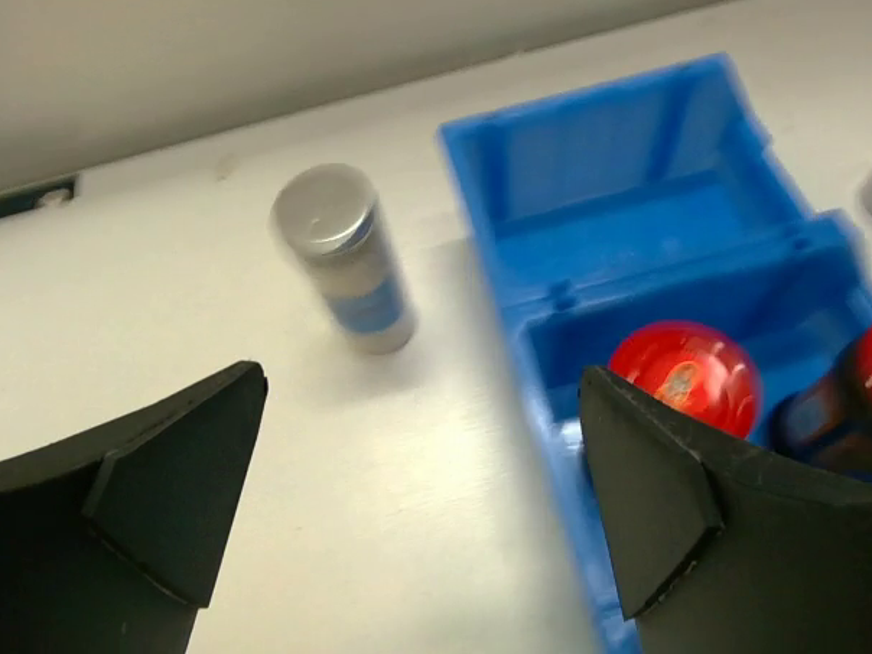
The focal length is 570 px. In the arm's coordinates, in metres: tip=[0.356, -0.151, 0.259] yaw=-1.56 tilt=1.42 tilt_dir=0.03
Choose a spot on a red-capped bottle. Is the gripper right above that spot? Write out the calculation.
Red-capped bottle: at (848, 423)
Where the gripper would land: (470, 537)
Gap right in the picture: about 0.193 m
Gap up in the picture: about 0.034 m
Picture right, in the arm's axes = (cos(yaw), sin(yaw)) = (cos(-1.56), sin(-1.56)) = (0.011, -1.000)
Picture up, in the arm's axes = (-sin(yaw), cos(yaw)) = (1.000, 0.011)
Move = gap right * picture right + gap up * picture up = 0.193 * (0.011, -1.000) + 0.034 * (1.000, 0.011) = (0.036, -0.193) m
New position = tip + move = (0.356, -0.151) + (0.036, -0.193) = (0.392, -0.344) m
Length of the move = sqrt(0.036^2 + (-0.193)^2) = 0.196 m
Lined up (within 0.02 m)? 0.196 >= 0.02, so no
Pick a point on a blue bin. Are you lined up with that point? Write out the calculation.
Blue bin: at (630, 202)
Where the gripper would land: (470, 537)
Gap right in the picture: about 0.138 m
Gap up in the picture: about 0.257 m
Picture right, in the arm's axes = (cos(yaw), sin(yaw)) = (cos(-1.56), sin(-1.56)) = (0.011, -1.000)
Picture up, in the arm's axes = (-sin(yaw), cos(yaw)) = (1.000, 0.011)
Move = gap right * picture right + gap up * picture up = 0.138 * (0.011, -1.000) + 0.257 * (1.000, 0.011) = (0.259, -0.135) m
New position = tip + move = (0.356, -0.151) + (0.259, -0.135) = (0.615, -0.286) m
Length of the move = sqrt(0.259^2 + (-0.135)^2) = 0.292 m
Lined up (within 0.02 m)? 0.292 >= 0.02, so no
